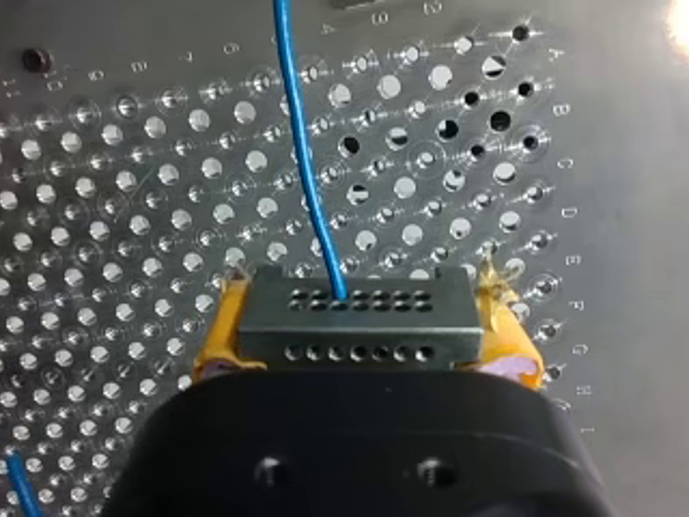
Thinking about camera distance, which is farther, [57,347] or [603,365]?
[57,347]

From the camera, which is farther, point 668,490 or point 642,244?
point 668,490

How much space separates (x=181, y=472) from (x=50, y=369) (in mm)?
288

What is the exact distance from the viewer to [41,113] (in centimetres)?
28.4

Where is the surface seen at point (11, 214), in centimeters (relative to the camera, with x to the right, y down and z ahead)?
(-15.3, -2.0, 30.2)

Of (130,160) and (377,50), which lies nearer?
(377,50)

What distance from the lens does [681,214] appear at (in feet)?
0.822

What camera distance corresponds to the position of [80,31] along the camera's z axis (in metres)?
0.269

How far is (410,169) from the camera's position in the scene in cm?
26.4

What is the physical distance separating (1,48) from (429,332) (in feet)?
0.822

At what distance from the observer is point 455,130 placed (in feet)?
0.839

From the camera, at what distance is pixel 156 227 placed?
0.958ft

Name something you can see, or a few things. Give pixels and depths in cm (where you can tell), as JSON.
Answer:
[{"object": "connector", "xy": [360, 343], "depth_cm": 11.5}, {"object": "perforated table", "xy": [65, 216], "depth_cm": 29.8}, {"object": "blue cable", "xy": [302, 162]}]

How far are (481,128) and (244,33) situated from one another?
10.1 cm

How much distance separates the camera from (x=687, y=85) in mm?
236

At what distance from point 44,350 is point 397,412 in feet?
0.954

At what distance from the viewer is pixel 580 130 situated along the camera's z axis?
0.812 ft

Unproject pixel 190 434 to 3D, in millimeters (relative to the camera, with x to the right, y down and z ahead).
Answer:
(-18, 21, 78)
